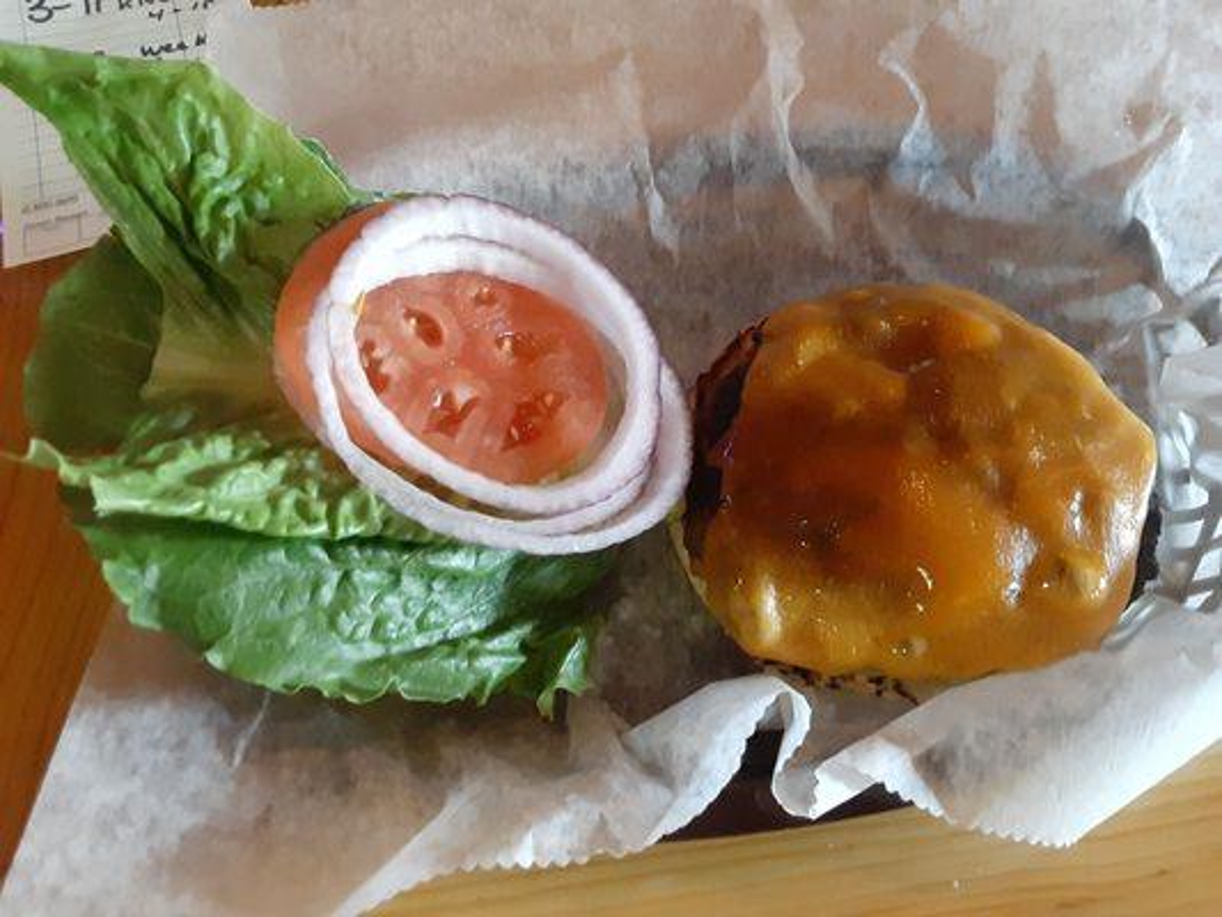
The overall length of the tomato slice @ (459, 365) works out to 8.0 cm.
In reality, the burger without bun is 10.6 cm wide.
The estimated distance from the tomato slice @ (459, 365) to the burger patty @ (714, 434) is 7.3 cm.
